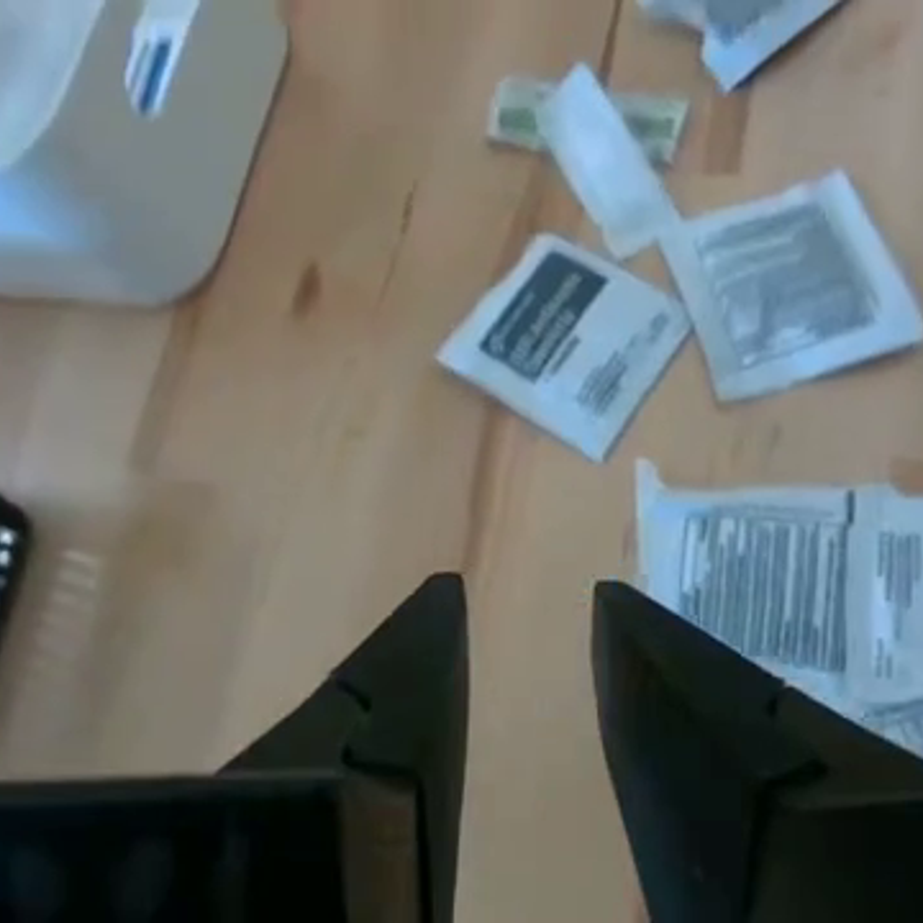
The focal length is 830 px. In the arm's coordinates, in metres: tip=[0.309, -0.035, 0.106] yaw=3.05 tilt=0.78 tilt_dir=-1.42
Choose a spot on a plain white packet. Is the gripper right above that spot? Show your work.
Plain white packet: at (616, 183)
Where the gripper would land: (603, 708)
Offset right in the picture ~ 0.014 m
Offset up in the picture ~ 0.146 m
Picture right, in the arm's axes = (cos(yaw), sin(yaw)) = (cos(3.05), sin(3.05)) = (-0.996, 0.091)
Picture up, in the arm's axes = (-sin(yaw), cos(yaw)) = (-0.091, -0.996)
Move = offset right * picture right + offset up * picture up = 0.014 * (-0.996, 0.091) + 0.146 * (-0.091, -0.996) = (-0.027, -0.144) m
Goal = tip + move = (0.309, -0.035) + (-0.027, -0.144) = (0.282, -0.179) m
Distance to move = sqrt((-0.027)**2 + (-0.144)**2) = 0.147 m
Lined up (within 0.02 m)? 0.147 >= 0.02, so no
